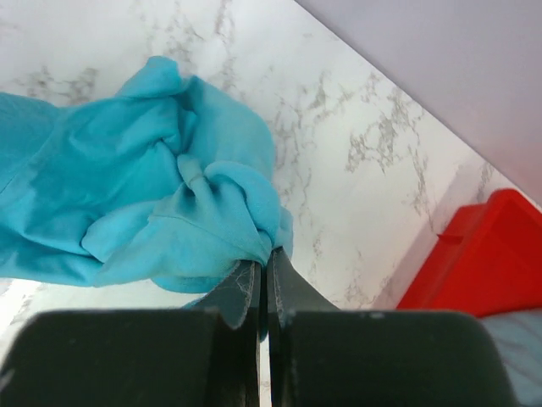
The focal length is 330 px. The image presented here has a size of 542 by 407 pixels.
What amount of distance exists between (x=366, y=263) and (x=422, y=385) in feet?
1.327

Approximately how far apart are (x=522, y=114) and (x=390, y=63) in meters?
0.158

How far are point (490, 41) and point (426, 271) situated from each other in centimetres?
26.1

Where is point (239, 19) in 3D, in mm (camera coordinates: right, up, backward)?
(-37, 222, -396)

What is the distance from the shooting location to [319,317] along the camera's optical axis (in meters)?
0.033

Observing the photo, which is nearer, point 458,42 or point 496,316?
point 458,42

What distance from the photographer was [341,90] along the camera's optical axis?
41.9cm

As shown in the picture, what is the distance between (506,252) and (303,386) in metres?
0.533

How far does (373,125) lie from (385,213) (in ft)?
0.376

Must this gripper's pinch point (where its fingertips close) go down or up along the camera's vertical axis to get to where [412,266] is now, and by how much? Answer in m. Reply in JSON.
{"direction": "down", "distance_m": 0.060}

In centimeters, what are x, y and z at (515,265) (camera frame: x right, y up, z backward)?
(34.0, -8.5, -45.3)

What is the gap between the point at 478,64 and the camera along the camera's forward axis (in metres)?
0.342

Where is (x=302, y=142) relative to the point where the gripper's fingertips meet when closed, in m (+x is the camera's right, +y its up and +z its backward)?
(0.042, 0.097, -0.256)

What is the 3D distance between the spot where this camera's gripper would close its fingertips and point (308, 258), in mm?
259

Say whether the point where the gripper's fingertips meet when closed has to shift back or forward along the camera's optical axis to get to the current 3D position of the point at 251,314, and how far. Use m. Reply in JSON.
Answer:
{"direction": "back", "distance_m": 0.075}

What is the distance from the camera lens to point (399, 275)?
423 millimetres

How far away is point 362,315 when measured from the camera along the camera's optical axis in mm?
33

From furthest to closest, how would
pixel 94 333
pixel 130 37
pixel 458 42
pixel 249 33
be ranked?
pixel 249 33
pixel 130 37
pixel 458 42
pixel 94 333

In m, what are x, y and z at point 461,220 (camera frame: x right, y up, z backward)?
(0.243, -0.020, -0.416)

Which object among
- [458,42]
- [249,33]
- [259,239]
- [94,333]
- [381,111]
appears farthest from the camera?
[381,111]

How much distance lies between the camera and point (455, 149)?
1.479 ft

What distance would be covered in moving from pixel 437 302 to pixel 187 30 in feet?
1.341

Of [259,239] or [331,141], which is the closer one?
[259,239]

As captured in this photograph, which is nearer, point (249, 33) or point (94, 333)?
point (94, 333)

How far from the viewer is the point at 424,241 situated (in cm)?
43.3

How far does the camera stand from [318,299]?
0.083 m

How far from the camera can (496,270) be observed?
0.448 meters
